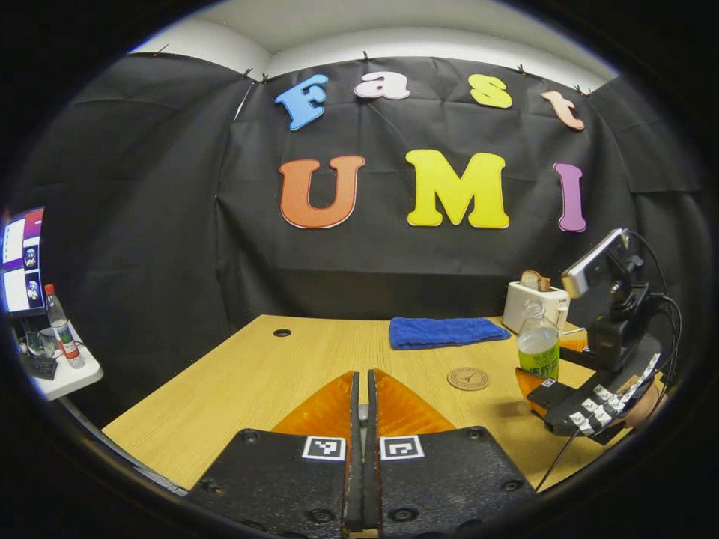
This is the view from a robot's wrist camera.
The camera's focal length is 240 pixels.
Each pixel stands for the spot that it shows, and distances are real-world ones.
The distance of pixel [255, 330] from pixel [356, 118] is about 91.2 cm.
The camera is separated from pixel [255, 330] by 65.1 cm.
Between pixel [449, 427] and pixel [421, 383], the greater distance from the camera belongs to pixel [421, 383].
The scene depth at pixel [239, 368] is 42.7 cm.
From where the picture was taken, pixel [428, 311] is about 73.3 cm away.
